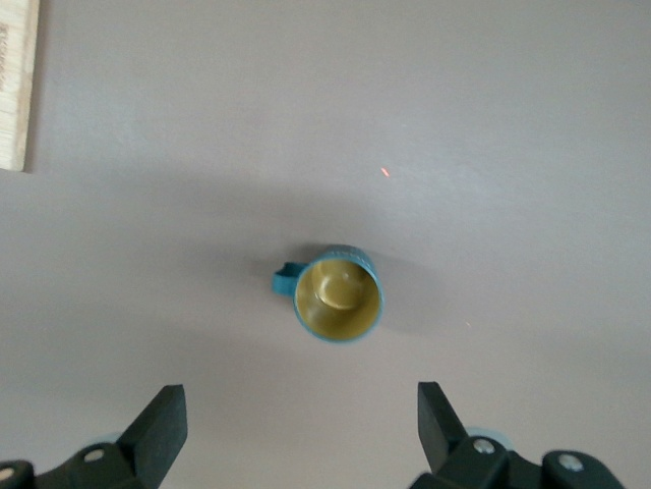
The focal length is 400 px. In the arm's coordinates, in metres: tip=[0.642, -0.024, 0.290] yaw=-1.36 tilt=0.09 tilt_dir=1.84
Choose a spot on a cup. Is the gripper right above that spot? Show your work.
Cup: at (336, 289)
Where the gripper would land: (339, 269)
Error right in the picture ≈ -0.003 m
Error up in the picture ≈ -0.024 m
Picture right, in the arm's axes = (cos(yaw), sin(yaw)) = (cos(-1.36), sin(-1.36)) = (0.209, -0.978)
Picture up, in the arm's axes = (-sin(yaw), cos(yaw)) = (0.978, 0.209)
Move = error right * picture right + error up * picture up = -0.003 * (0.209, -0.978) + (-0.024) * (0.978, 0.209) = (-0.024, -0.002) m
Goal = tip + move = (0.642, -0.024) + (-0.024, -0.002) = (0.618, -0.026) m
Distance to move = sqrt((-0.024)^2 + (-0.002)^2) = 0.024 m
Lined up (within 0.02 m)? 0.024 >= 0.02, so no
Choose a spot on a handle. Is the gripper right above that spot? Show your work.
Handle: at (286, 279)
Where the gripper would land: (339, 269)
Error right in the picture ≈ -0.046 m
Error up in the picture ≈ 0.003 m
Picture right, in the arm's axes = (cos(yaw), sin(yaw)) = (cos(-1.36), sin(-1.36)) = (0.209, -0.978)
Picture up, in the arm's axes = (-sin(yaw), cos(yaw)) = (0.978, 0.209)
Move = error right * picture right + error up * picture up = -0.046 * (0.209, -0.978) + 0.003 * (0.978, 0.209) = (-0.007, 0.046) m
Goal = tip + move = (0.642, -0.024) + (-0.007, 0.046) = (0.635, 0.022) m
Distance to move = sqrt((-0.007)^2 + 0.046^2) = 0.047 m
Lined up (within 0.02 m)? 0.047 >= 0.02, so no
